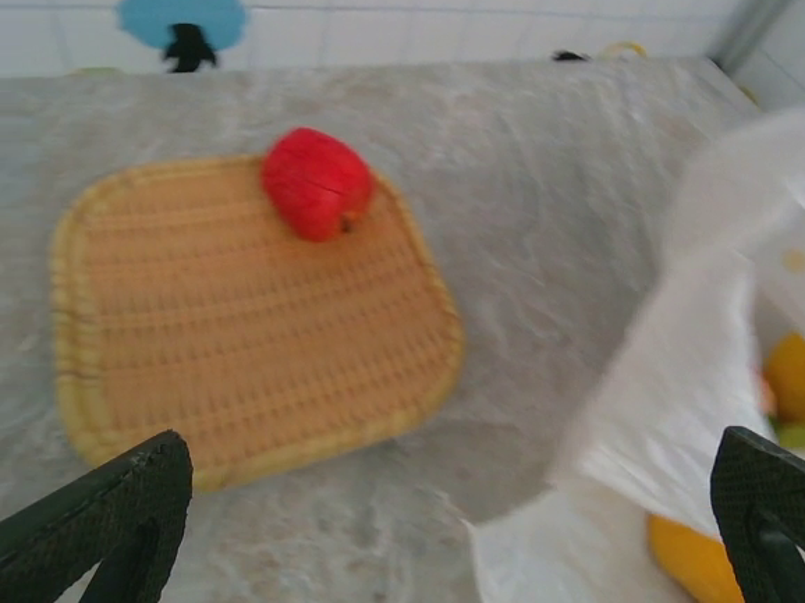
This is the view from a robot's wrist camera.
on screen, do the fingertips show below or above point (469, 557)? The fingertips appear above point (469, 557) in the image.
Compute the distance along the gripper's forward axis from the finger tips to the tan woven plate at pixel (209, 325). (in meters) Measured along the approach axis, the fingertips are short of the tan woven plate at pixel (209, 325) by 0.173 meters.
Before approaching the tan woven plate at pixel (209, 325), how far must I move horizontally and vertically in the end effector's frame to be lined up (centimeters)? To line the gripper up with the tan woven plate at pixel (209, 325) in its own frame, it should move 12.7 centimeters left and 8.5 centimeters down.
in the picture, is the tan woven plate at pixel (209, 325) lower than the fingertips No.
